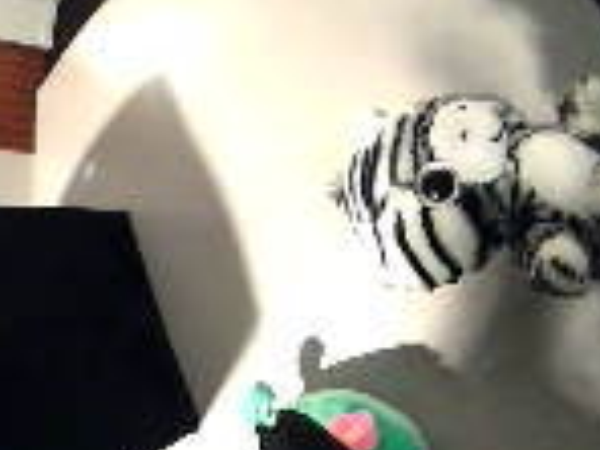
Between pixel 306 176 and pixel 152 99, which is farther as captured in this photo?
pixel 152 99

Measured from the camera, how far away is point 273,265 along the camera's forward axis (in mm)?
239

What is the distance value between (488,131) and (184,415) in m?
0.322

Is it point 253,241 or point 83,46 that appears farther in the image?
point 83,46

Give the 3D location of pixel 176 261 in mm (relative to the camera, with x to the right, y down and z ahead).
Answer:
(-123, 33, 288)

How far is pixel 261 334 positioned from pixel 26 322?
0.648ft

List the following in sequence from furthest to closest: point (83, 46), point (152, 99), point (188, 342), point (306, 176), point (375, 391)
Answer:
point (83, 46) → point (152, 99) → point (188, 342) → point (306, 176) → point (375, 391)

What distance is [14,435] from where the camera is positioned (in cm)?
11.5

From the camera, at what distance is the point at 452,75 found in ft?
0.634

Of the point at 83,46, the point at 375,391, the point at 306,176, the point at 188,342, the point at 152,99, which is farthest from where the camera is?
the point at 83,46

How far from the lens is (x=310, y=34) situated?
24.1 centimetres

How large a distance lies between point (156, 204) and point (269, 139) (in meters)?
0.147

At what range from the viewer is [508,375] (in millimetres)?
160

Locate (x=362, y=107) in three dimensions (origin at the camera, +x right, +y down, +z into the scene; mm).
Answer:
(45, -84, 219)

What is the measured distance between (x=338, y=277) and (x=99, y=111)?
404 millimetres

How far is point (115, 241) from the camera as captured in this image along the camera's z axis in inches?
11.46

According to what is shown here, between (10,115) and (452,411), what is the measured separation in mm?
3562

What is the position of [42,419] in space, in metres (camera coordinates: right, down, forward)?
(-0.188, 0.135, 0.140)

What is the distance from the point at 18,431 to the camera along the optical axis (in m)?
0.119

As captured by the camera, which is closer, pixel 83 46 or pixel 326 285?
pixel 326 285

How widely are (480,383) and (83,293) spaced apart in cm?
32.5

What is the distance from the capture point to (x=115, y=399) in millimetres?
199

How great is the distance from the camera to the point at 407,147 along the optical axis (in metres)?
0.134
